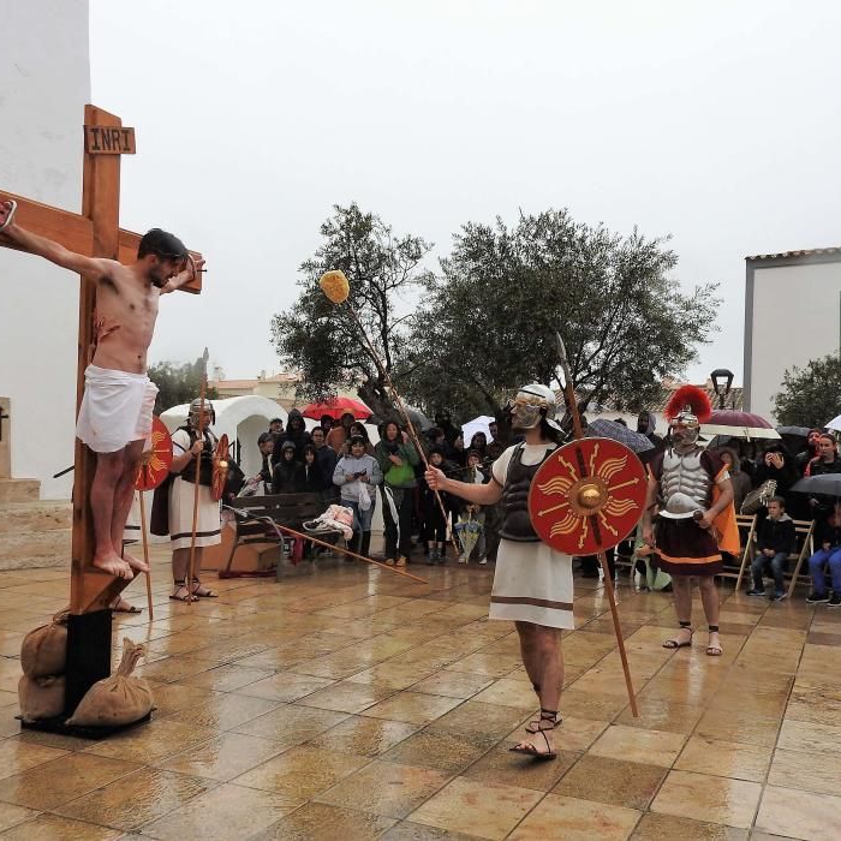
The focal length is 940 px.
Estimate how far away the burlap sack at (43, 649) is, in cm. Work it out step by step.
Endpoints: (59, 612), (54, 677)
True span ≈ 31.4 cm
Span in the image = sqrt((59 - 54)^2 + (677 - 612)^2) = 65 px
Distance from the camera = focal length * true span / span in the image = 940 * 31.4 / 65 = 454.1 cm
